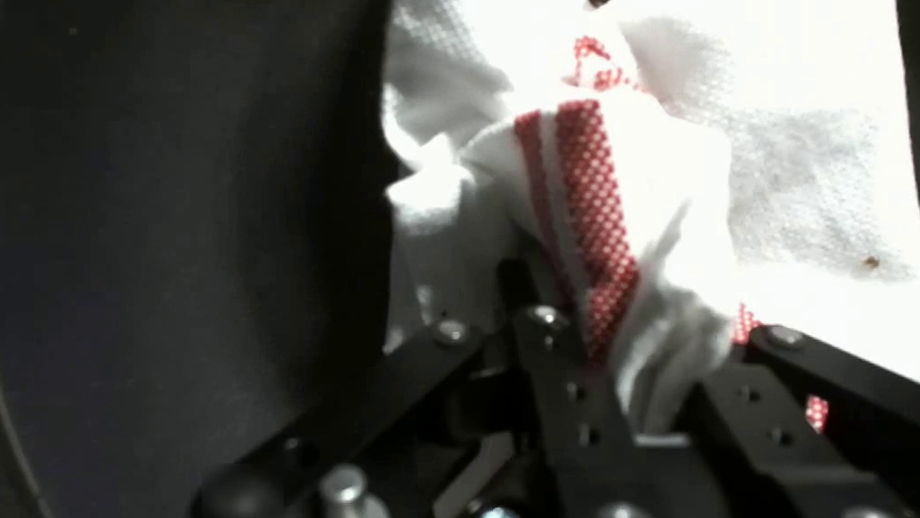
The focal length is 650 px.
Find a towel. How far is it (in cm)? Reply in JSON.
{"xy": [649, 139], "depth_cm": 12.6}
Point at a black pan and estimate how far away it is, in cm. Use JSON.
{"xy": [172, 165], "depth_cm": 18.1}
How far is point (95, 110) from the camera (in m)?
0.161
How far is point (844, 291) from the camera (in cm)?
15.7
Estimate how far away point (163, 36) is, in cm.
16.9
